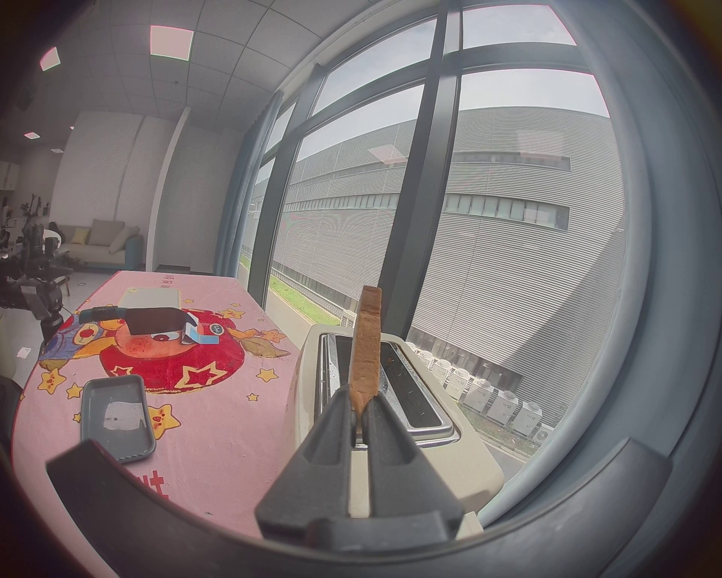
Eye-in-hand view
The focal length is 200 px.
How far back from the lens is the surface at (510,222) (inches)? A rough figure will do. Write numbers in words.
sixteen inches

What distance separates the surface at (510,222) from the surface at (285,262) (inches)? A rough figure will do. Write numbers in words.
fifty-three inches

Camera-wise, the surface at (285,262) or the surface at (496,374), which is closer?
the surface at (496,374)

